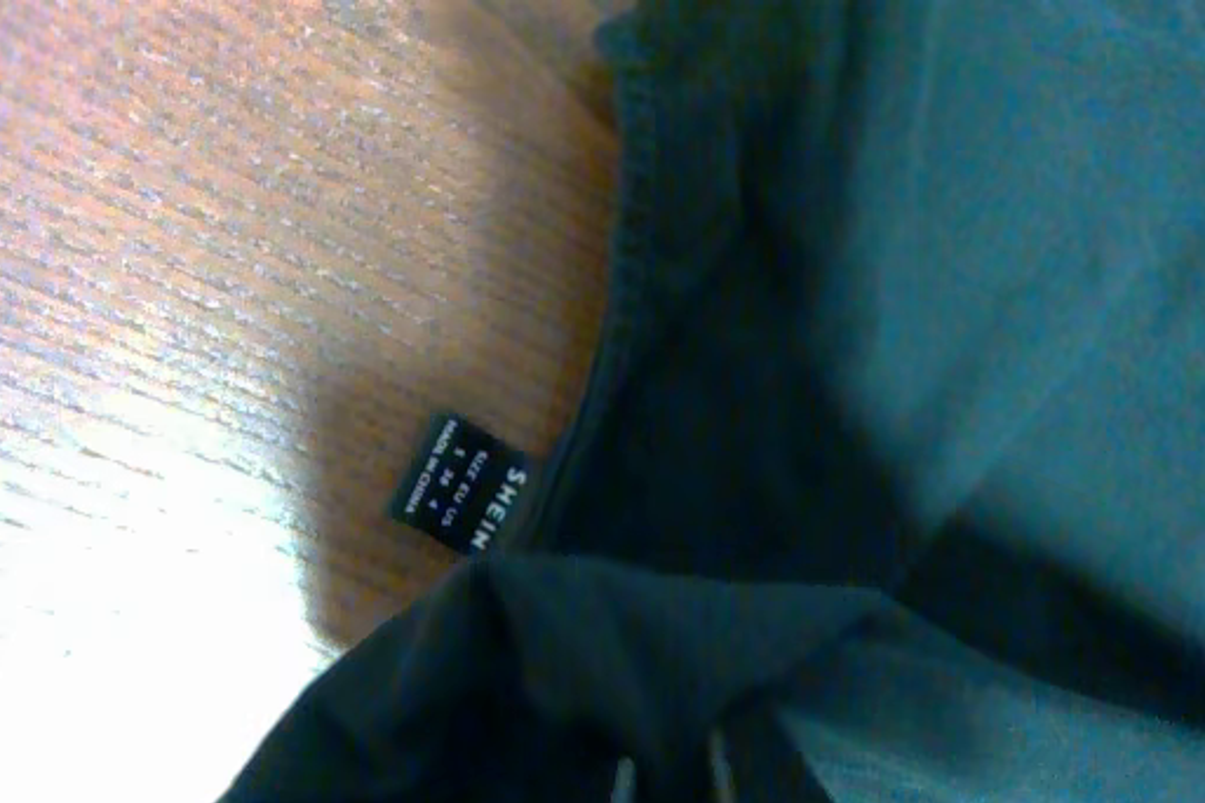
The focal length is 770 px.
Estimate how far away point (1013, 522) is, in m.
0.173
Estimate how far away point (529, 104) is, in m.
0.137
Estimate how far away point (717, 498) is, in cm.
14.8
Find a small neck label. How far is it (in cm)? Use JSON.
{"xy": [454, 503], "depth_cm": 13.4}
